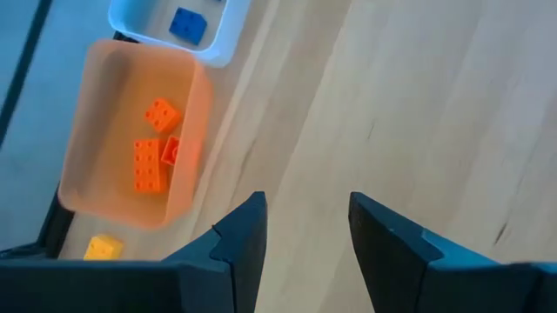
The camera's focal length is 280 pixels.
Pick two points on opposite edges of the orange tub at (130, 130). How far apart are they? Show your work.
Actual size ≈ 14.9 cm
Edges: (74, 120), (203, 148)
Apparent size = √((203 - 74)² + (148 - 120)²) = 132 px
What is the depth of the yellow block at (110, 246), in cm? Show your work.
Actual size ≈ 4.2 cm
Edges: (88, 246), (123, 246)
Apparent size = 123 - 88 = 35 px
Depth = focal length · actual size / apparent size = 280 · 4.2 / 35 = 33.6 cm
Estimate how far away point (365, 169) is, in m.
0.321
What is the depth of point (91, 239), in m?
0.353
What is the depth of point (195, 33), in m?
0.344
